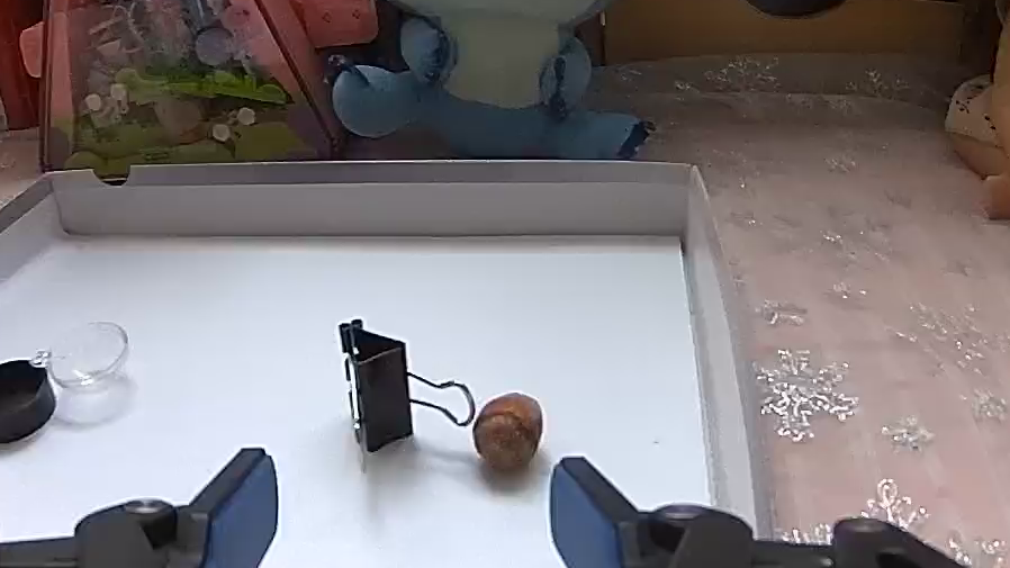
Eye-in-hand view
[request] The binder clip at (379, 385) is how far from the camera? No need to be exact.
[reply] ~24 centimetres.
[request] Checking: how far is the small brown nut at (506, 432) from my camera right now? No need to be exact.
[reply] ~23 centimetres.
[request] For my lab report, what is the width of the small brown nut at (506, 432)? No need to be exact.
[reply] ~2 centimetres.
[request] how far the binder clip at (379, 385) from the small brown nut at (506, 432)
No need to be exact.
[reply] ~4 centimetres.
